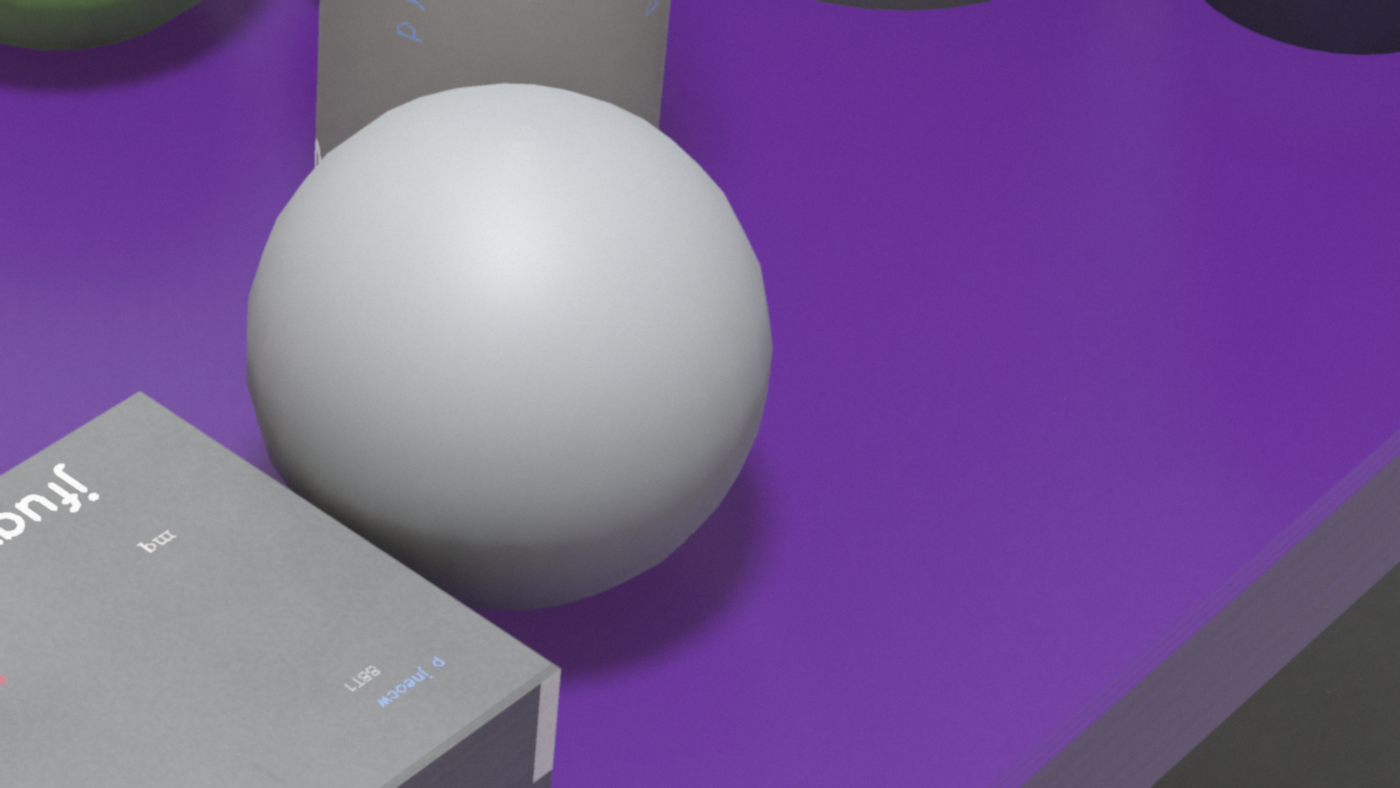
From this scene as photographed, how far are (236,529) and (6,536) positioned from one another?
28mm

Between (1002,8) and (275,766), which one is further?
(1002,8)

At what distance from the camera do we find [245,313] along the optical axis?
595 millimetres

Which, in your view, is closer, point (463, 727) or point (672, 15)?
point (463, 727)

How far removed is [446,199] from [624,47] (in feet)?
0.197

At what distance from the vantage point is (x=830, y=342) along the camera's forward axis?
0.600 m

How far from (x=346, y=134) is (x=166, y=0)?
0.058 m

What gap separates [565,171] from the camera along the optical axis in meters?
0.516

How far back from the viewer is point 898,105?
0.646 meters

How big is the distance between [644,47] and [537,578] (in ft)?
0.274

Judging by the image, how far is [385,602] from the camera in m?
0.511

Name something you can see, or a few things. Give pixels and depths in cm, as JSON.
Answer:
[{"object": "ball", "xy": [510, 343], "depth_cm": 50.7}]

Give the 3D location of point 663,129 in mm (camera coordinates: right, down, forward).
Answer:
(-5, -40, 636)

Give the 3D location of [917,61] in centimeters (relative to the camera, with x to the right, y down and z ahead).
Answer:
(3.4, -5.1, 65.5)

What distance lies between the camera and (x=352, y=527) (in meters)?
0.525

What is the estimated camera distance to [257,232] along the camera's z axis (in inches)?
23.97

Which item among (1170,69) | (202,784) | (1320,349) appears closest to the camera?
(202,784)

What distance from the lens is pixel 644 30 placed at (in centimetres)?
56.7
